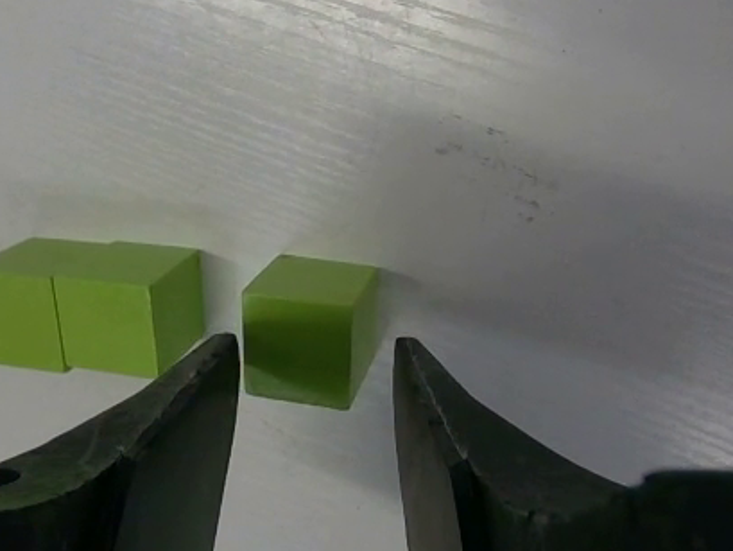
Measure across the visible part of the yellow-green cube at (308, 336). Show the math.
Real size ≈ 3.4 cm
Edges: (299, 403), (320, 259)
Size in pixels = √((320 − 299)² + (403 − 259)²) = 146 px
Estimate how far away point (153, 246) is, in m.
0.178
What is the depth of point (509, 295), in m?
0.159
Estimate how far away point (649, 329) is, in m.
0.153
